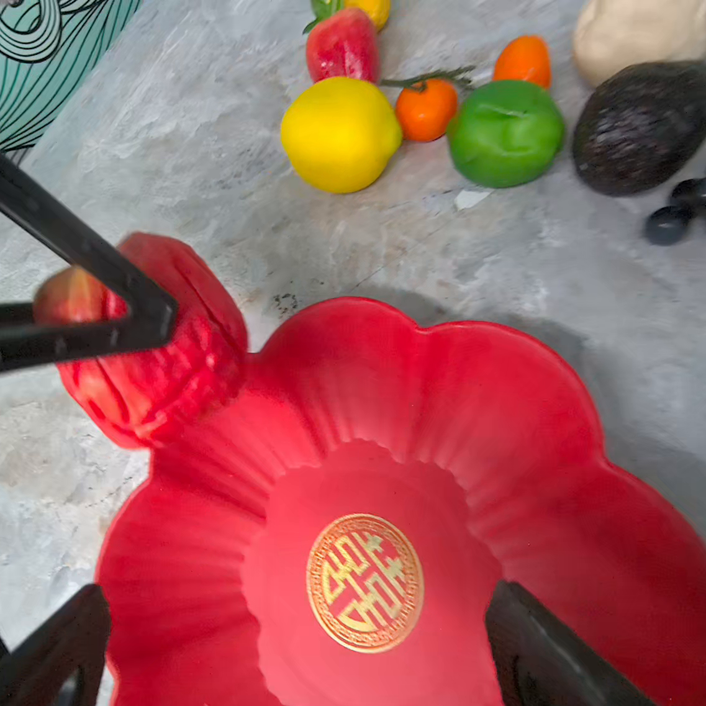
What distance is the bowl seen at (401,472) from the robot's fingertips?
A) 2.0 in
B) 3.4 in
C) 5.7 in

C

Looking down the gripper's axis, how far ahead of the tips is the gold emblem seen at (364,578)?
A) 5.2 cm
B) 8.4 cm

B

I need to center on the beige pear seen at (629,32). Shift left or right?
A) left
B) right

B

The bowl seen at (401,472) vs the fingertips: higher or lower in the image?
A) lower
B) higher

B

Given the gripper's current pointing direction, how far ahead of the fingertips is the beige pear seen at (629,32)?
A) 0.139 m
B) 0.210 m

B

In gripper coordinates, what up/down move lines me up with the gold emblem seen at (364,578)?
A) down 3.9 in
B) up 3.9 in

A

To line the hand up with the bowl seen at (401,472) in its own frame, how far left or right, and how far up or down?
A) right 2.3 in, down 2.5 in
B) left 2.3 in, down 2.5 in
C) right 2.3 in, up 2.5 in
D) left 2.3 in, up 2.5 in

A

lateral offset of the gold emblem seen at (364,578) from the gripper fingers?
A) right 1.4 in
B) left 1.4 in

A

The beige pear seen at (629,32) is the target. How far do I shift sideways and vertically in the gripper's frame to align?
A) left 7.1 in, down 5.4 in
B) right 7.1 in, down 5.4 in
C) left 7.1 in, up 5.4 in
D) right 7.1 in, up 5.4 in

D

